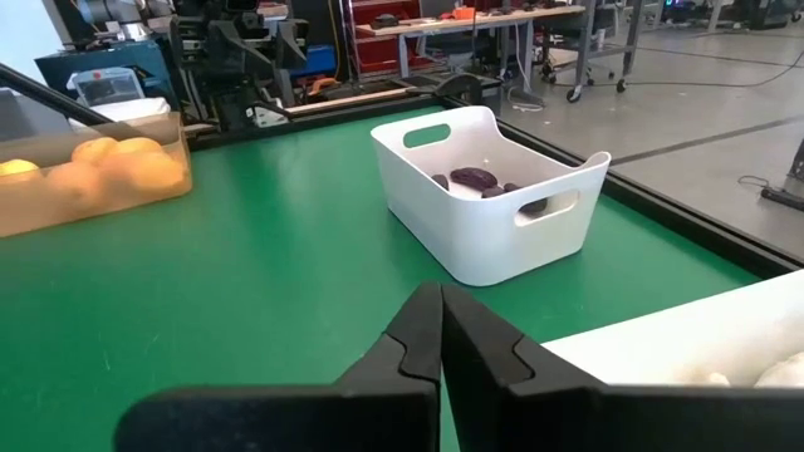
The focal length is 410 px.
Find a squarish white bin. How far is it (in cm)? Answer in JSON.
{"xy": [490, 244], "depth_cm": 28.8}
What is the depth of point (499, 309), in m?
0.290
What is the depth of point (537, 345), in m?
0.072
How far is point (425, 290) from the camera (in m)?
0.099
